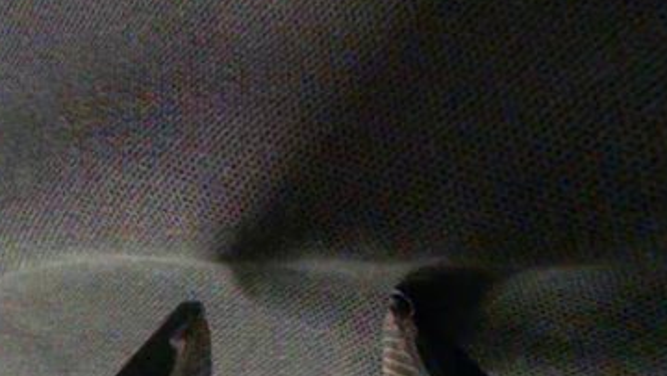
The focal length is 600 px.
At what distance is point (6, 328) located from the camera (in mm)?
137

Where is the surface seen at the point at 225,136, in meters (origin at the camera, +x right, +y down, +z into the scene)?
(-0.017, -0.008, 0.093)

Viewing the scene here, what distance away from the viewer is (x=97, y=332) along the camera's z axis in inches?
4.96

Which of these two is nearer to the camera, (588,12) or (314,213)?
(588,12)

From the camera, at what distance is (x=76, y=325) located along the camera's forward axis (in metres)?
0.127

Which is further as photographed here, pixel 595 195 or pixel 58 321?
pixel 58 321

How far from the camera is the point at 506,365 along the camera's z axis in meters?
0.096

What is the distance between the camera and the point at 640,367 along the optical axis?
0.292ft

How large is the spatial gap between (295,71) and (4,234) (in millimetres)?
74

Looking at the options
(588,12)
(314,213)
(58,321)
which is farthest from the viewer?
(58,321)

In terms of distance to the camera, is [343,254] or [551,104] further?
[343,254]

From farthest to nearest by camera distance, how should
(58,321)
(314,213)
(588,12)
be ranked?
(58,321) > (314,213) > (588,12)

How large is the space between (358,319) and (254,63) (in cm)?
4.6

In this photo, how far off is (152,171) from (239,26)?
3.1 cm

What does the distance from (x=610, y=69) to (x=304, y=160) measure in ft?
0.139

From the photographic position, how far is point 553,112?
0.076 meters

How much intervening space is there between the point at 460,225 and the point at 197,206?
4.2 centimetres

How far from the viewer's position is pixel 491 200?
0.084 meters

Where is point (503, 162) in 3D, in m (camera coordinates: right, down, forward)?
(0.022, -0.004, 0.081)

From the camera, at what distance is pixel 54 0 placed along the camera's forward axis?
92mm

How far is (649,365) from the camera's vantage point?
0.290 ft

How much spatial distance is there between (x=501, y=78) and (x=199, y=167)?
4.9 cm

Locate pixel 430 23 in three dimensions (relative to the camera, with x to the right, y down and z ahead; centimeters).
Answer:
(1.2, -2.1, 7.5)
